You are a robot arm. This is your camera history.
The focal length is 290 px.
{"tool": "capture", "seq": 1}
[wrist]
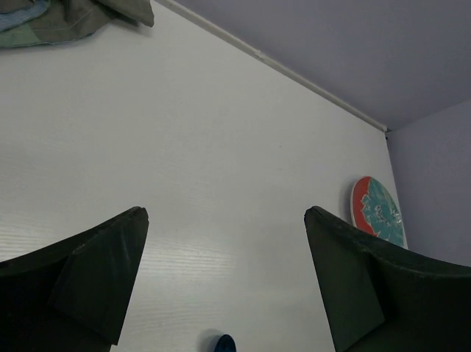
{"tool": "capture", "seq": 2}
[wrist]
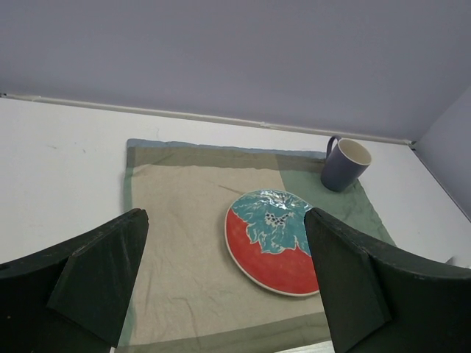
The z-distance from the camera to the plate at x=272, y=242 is 20.0 inches.
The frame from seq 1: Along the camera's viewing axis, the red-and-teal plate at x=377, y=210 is 27.0 inches out.
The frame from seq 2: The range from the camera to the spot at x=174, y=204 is 19.9 inches.
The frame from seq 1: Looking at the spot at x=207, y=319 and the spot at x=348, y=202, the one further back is the spot at x=348, y=202.
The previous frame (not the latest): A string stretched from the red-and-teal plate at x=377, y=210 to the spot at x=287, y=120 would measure 12.5 inches.
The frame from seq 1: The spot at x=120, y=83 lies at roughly 15.6 inches from the camera.
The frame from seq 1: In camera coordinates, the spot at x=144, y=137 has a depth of 15.5 inches.
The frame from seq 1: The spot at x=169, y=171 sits 15.9 inches from the camera.
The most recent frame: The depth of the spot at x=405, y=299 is 2.5 inches.
